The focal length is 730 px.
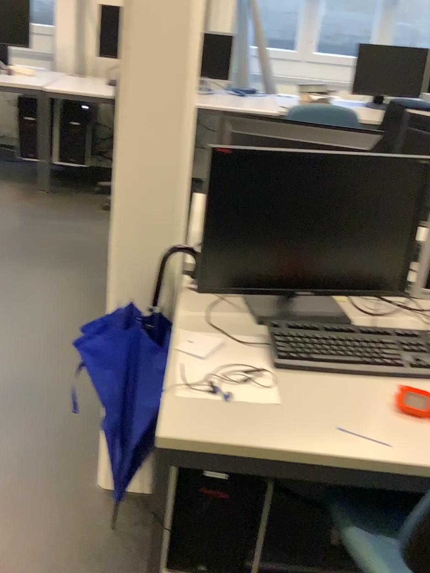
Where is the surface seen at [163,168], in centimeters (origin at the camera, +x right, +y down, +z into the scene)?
(-13, -30, 187)

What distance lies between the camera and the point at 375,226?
5.99 ft

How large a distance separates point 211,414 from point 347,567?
855 millimetres

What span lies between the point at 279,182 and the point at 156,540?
0.86 meters

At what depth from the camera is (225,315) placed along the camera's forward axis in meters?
1.80

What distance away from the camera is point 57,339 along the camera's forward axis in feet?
10.4

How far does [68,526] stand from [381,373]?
106 cm

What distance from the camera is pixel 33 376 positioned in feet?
9.33

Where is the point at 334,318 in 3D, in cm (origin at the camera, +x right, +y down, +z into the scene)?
(29, 8, 179)

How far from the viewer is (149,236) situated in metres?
1.93

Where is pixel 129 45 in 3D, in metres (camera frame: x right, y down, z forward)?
(-0.21, -0.59, 1.78)

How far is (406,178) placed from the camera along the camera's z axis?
5.94 feet

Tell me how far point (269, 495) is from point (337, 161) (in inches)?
31.6

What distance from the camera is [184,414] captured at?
137 cm

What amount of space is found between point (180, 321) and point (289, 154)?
18.6 inches

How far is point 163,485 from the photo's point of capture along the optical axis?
1.38 metres

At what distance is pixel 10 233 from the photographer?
4.33 m
